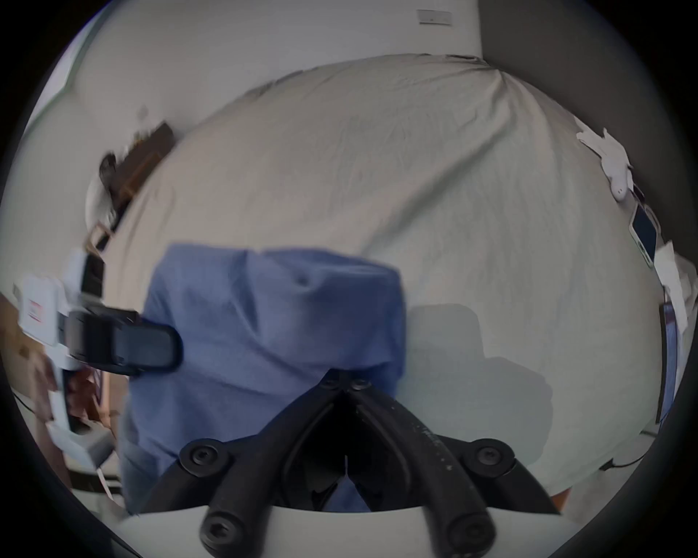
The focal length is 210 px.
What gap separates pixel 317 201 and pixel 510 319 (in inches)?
7.97

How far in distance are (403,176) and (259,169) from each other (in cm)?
22.0

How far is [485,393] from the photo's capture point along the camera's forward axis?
0.102 m

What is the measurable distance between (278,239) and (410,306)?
0.457 ft

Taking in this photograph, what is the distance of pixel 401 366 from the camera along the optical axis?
124 millimetres

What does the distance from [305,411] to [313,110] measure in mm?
476

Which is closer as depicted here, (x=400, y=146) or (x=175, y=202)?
(x=400, y=146)

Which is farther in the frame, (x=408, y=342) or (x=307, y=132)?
(x=307, y=132)

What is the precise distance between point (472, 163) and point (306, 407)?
0.251 meters

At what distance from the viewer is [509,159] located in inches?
6.47

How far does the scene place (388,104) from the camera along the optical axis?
0.271m

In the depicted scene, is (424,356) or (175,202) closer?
(424,356)

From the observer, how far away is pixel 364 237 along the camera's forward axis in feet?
0.555

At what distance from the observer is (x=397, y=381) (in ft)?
0.400

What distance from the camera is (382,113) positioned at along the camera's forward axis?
0.258 meters

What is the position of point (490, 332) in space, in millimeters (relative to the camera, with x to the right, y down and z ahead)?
(97, 36, 117)

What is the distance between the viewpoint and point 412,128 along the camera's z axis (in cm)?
22.2

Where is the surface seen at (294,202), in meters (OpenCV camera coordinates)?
(-0.060, -0.085, 0.211)

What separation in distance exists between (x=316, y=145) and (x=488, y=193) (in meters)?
0.232

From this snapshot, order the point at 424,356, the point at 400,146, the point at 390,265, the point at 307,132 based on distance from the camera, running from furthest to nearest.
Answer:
the point at 307,132, the point at 400,146, the point at 390,265, the point at 424,356

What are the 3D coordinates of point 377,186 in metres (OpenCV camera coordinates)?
(0.028, -0.092, 0.190)

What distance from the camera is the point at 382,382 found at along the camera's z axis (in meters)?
0.121

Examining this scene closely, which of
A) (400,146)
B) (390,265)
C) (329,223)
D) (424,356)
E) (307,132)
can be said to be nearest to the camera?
(424,356)
